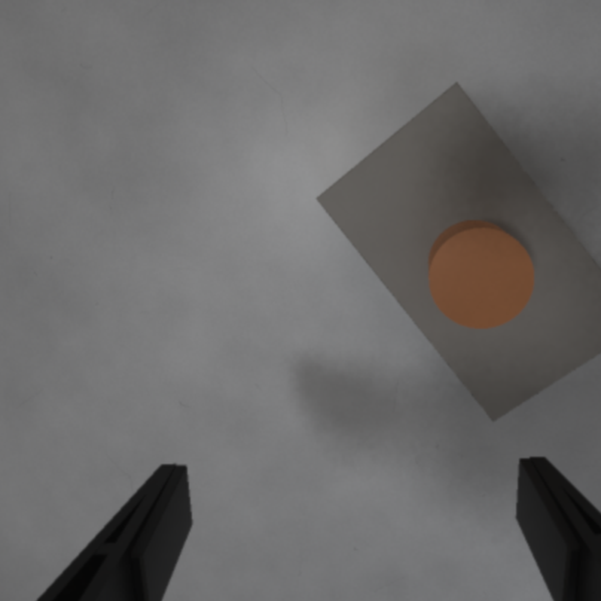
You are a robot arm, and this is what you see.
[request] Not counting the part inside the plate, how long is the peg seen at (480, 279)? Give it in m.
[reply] 0.022
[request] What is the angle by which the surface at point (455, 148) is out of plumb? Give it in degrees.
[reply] 90
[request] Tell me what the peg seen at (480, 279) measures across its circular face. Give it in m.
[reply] 0.026
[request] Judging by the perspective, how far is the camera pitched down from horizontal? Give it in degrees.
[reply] 71
